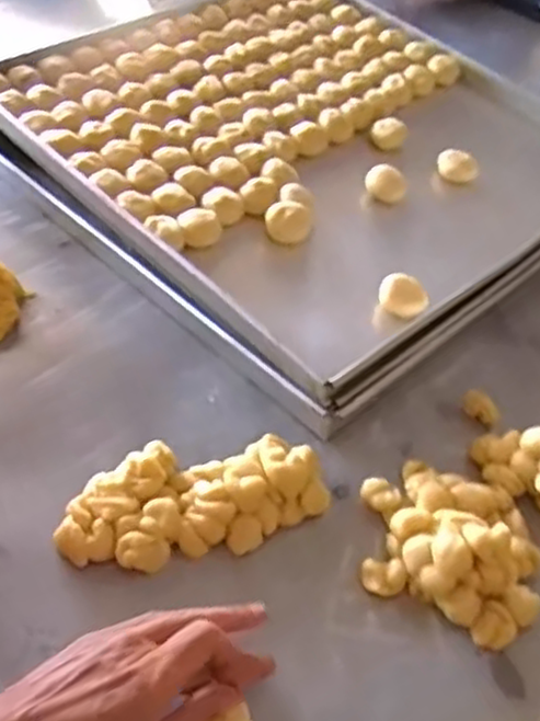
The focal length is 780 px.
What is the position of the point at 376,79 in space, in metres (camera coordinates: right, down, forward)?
(0.121, -0.319, 0.880)

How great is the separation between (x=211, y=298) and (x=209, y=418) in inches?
3.69

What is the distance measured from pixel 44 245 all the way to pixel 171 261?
165 millimetres

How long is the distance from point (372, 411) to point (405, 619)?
0.565 feet

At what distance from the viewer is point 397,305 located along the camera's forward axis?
0.642 metres

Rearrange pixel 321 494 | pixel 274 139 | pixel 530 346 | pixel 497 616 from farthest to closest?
pixel 274 139
pixel 530 346
pixel 321 494
pixel 497 616

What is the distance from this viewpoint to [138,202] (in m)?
0.678

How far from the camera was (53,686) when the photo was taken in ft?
1.289

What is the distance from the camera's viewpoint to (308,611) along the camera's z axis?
0.494 meters

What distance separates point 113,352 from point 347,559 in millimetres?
252

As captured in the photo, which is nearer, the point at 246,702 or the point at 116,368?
the point at 246,702

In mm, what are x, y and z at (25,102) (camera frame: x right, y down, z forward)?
(-240, -254, 759)

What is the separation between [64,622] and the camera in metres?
0.476

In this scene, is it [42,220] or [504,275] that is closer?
[504,275]

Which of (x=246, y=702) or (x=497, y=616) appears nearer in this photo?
(x=246, y=702)

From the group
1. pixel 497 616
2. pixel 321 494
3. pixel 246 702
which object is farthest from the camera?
pixel 321 494

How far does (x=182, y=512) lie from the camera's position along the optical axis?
52.2cm

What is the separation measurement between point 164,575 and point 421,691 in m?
0.169

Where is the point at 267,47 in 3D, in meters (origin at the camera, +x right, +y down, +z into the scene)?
(-0.003, -0.364, 0.899)

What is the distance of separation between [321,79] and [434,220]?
0.770 feet

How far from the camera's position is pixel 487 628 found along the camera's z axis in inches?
19.16

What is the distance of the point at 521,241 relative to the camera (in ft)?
2.295

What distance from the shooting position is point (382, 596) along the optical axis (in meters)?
0.506
